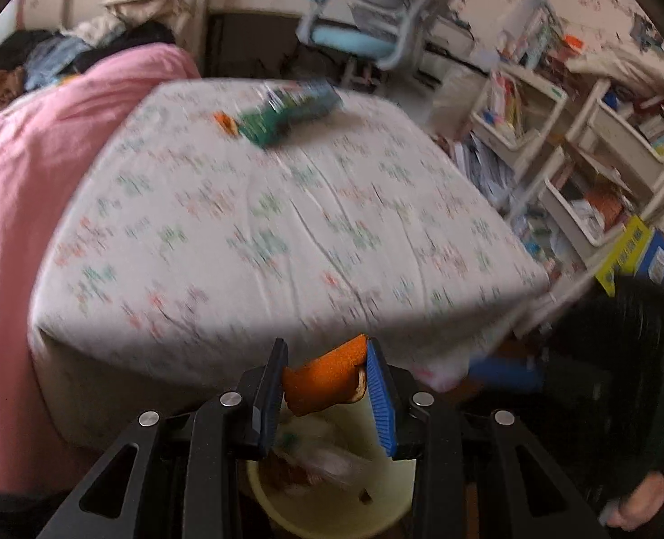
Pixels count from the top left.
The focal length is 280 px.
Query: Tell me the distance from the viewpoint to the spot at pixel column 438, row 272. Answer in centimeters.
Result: 22.7cm.
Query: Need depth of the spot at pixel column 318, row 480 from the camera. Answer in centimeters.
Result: 38.0cm.
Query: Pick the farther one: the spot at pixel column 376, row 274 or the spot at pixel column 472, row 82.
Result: The spot at pixel column 472, row 82.
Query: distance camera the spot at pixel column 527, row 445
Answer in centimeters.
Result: 4.9cm.
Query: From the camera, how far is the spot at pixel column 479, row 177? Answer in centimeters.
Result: 86.0cm.
